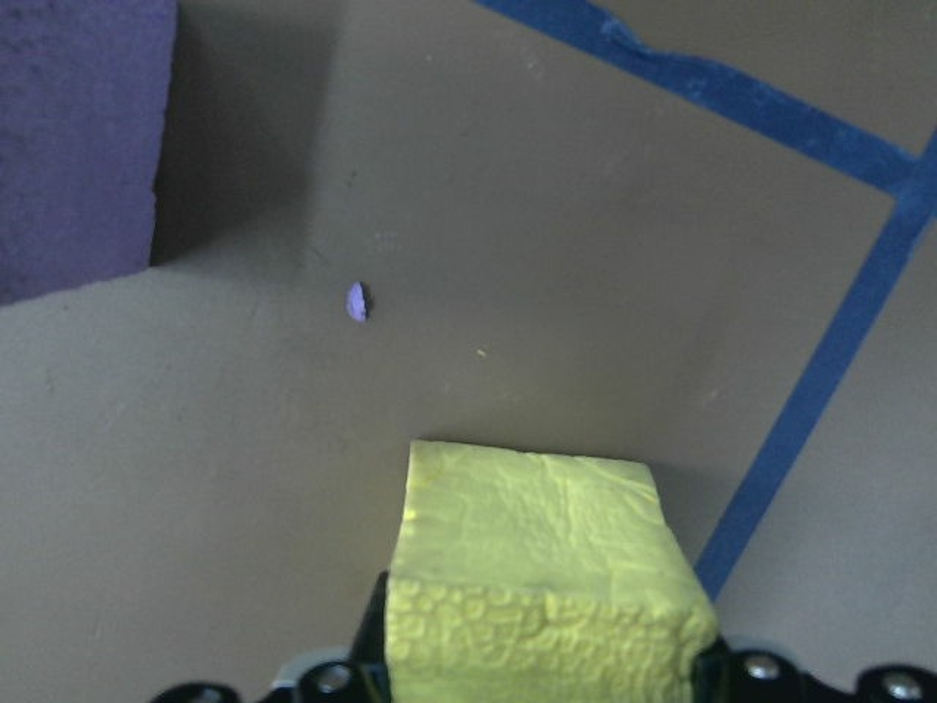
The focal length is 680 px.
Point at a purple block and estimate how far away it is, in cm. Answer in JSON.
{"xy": [82, 62], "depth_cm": 11.2}
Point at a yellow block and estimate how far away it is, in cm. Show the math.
Position in the image: (545, 586)
Opposite edges: (391, 572), (691, 572)
Span in the image = 691 − 391 = 300 px
Physical span ≈ 5.7 cm
Distance = focal length × physical span / span in the image = 680 × 5.7 / 300 = 12.9 cm
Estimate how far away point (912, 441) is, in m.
0.17
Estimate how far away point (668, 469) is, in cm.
17.5
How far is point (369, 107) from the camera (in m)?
0.15
